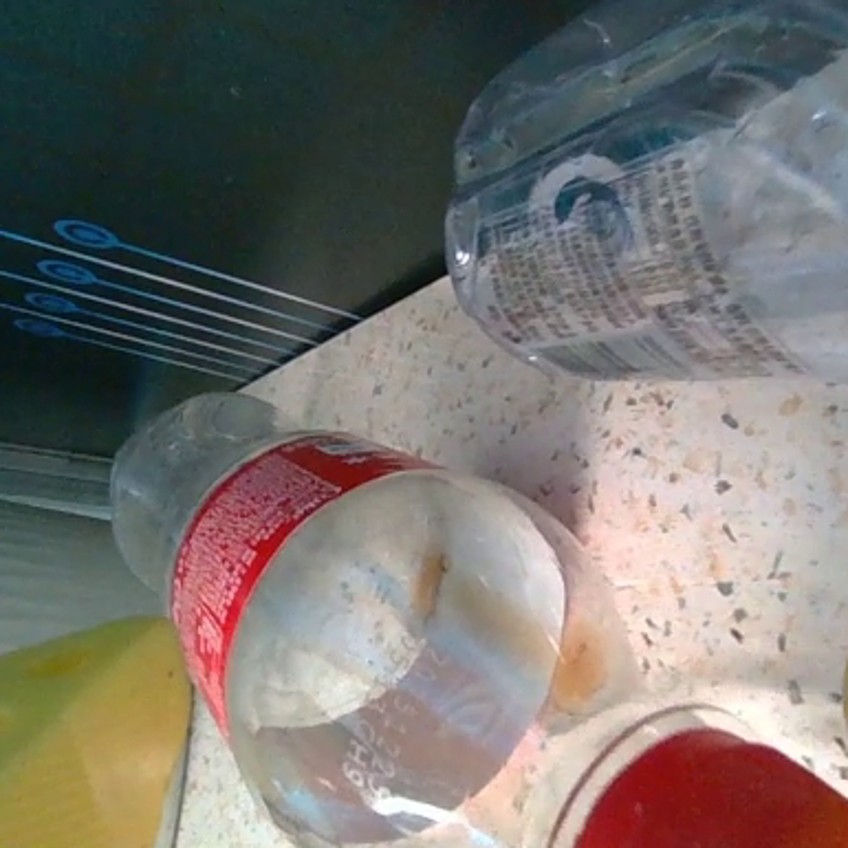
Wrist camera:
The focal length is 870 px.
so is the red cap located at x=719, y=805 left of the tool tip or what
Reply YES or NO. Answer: NO
